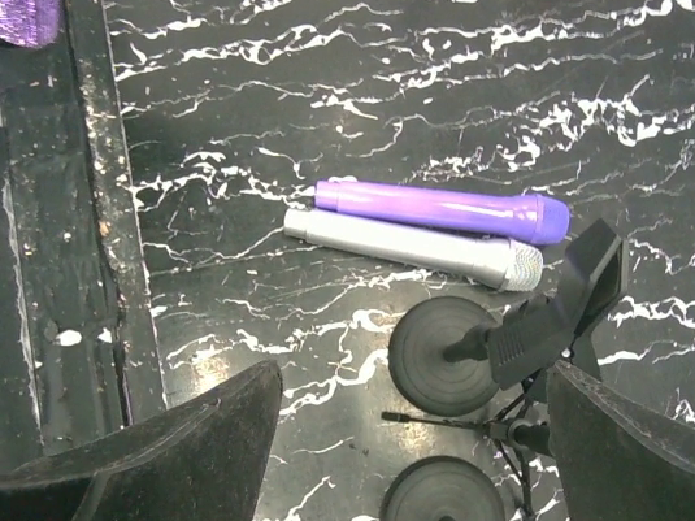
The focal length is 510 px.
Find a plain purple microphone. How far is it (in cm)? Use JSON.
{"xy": [533, 218], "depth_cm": 46.2}
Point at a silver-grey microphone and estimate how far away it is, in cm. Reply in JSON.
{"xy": [503, 264], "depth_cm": 45.1}
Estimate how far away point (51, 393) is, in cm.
42.1
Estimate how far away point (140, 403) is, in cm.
43.4
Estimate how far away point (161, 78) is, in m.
0.479
